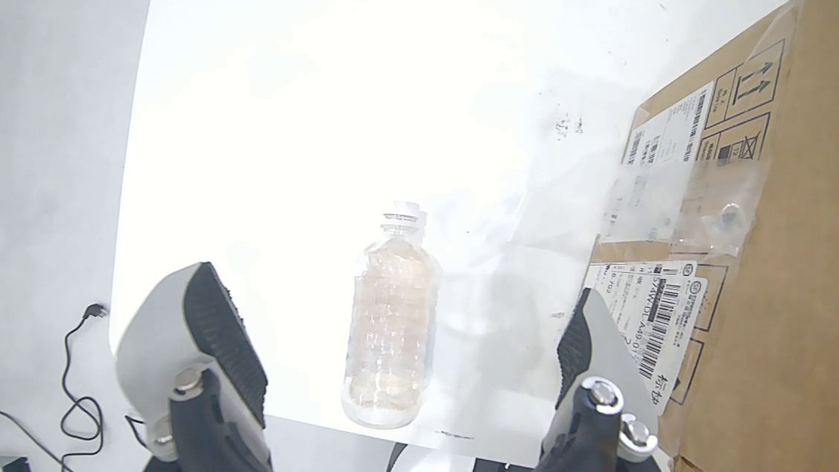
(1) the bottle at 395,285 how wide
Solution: About 2.2 in.
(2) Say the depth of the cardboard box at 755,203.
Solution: About 6.0 in.
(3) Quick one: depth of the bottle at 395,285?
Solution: About 9.9 in.
